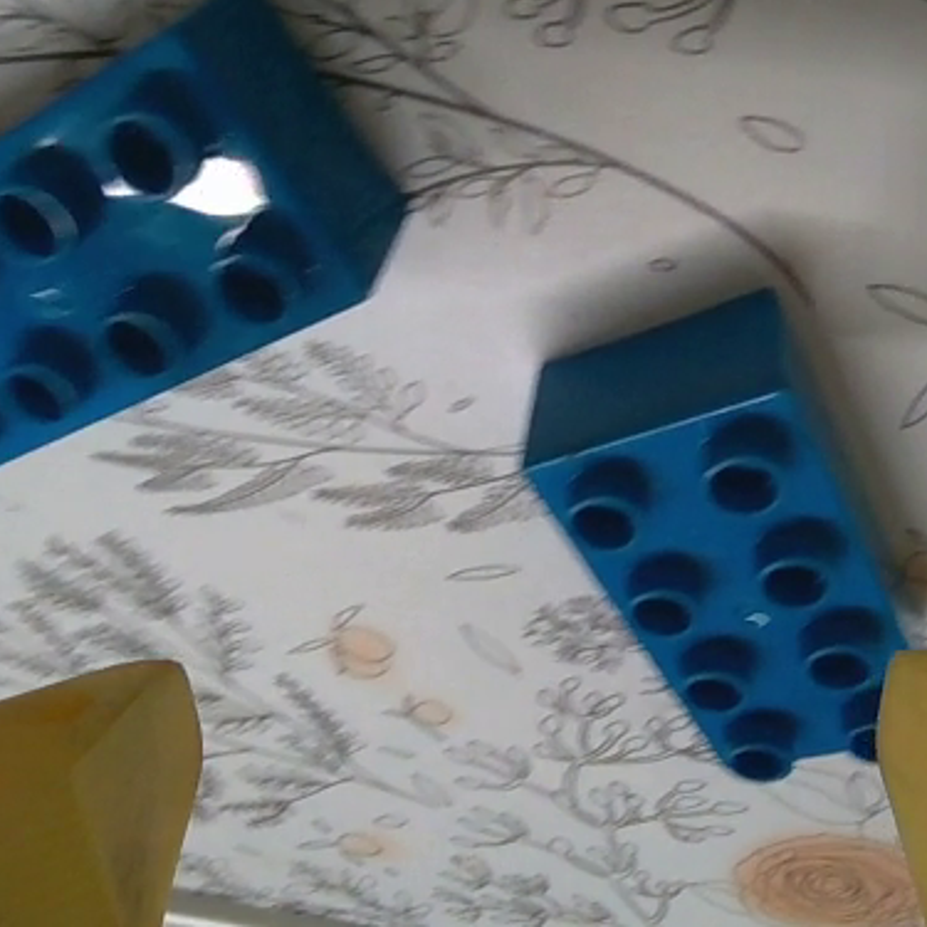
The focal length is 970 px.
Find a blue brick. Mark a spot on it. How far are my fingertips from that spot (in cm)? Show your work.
Where the fingertips would meet: pixel (538, 700), depth ≈ 9.3 cm
Blue brick: pixel (82, 270), depth ≈ 10.0 cm
Ahead = object depth - fingertip depth = 10.0 - 9.3 = 0.7 cm
Right of the fingertips ≈ -4.7 cm
Down from the fingertips ≈ -4.2 cm
Distance = √(ahead² + right² + down²) = √(0.7² + (-4.7)² + (-4.2)²) = 6.3 cm
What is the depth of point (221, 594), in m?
0.160
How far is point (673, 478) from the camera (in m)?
0.106
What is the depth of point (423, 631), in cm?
15.8
